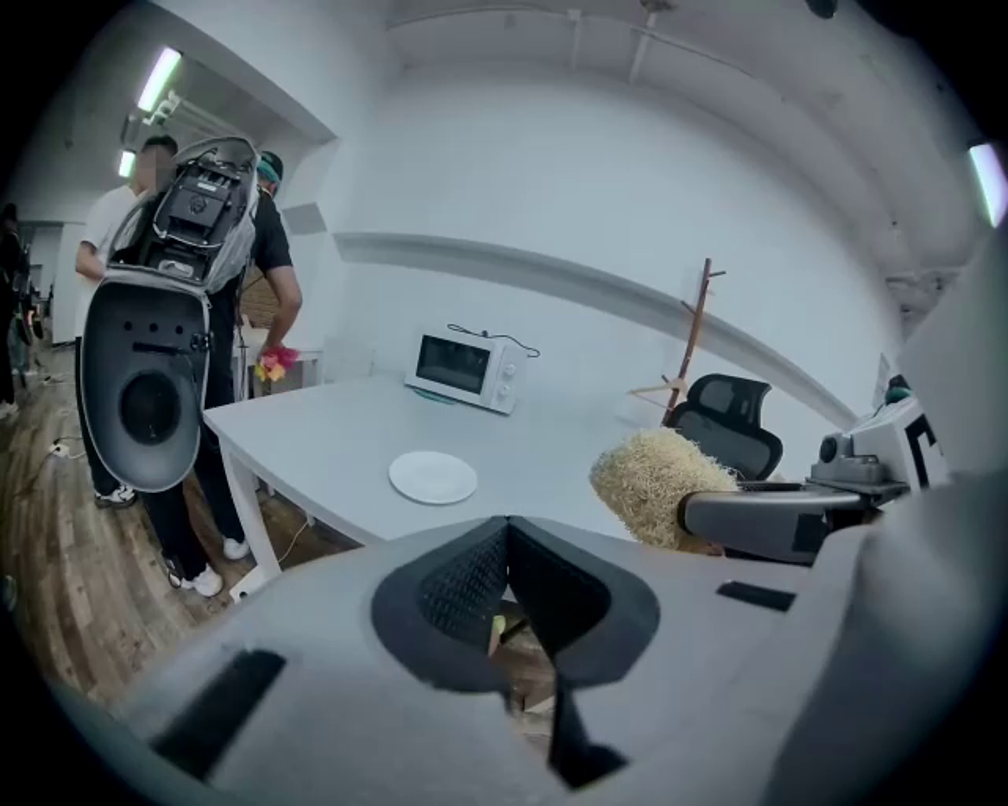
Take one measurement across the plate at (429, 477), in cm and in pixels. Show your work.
Actual span ≈ 14.3 cm
Opposite edges: (391, 478), (476, 478)
Span in the image = 476 − 391 = 85 px
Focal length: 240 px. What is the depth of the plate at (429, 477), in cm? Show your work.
Distance from the camera = focal length × actual span ÷ span in the image = 240 × 14.3 ÷ 85 = 40.4 cm
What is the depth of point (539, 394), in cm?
127.8
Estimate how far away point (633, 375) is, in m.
1.20
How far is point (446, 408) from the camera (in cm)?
77.4
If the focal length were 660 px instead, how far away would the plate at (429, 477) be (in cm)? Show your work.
Distance from the camera = focal length × actual span ÷ span in the image = 660 × 14.3 ÷ 85 = 111.0 cm
